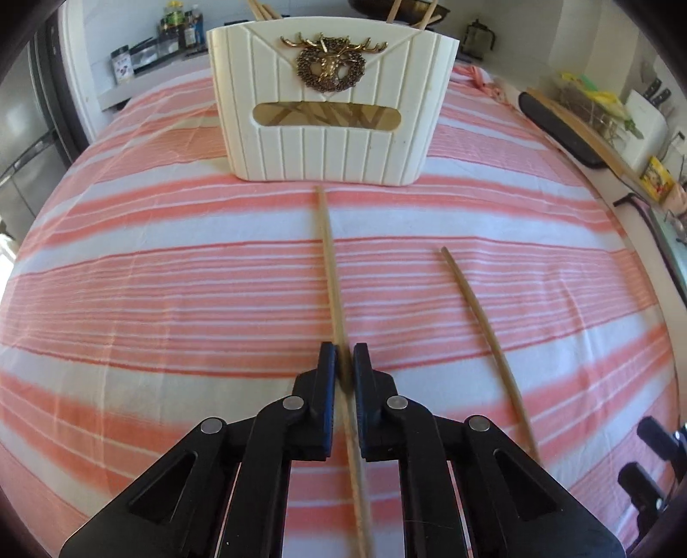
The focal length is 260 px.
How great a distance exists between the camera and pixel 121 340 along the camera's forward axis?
116 mm

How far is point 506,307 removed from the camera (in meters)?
0.146

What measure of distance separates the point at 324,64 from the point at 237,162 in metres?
0.100

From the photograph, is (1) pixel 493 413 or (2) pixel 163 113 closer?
(1) pixel 493 413

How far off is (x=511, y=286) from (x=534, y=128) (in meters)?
0.463

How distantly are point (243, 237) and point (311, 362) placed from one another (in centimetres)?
9.0

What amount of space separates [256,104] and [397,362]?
17.3cm

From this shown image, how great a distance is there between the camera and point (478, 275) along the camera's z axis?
157 millimetres

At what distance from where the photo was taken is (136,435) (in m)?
0.091

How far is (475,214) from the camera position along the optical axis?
0.615 feet

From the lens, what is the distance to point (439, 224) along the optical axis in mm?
177

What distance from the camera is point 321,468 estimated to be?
3.81 inches

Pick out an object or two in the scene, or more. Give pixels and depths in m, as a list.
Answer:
- striped tablecloth [172,279]: 0.140 m
- white holder [331,146]: 0.165 m

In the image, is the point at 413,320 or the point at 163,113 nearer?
the point at 413,320

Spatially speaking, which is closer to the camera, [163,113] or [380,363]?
[380,363]

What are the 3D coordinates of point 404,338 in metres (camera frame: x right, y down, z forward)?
(0.033, 0.028, 0.132)

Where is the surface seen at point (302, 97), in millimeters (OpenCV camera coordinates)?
(-23, -114, 132)

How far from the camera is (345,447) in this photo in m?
0.103
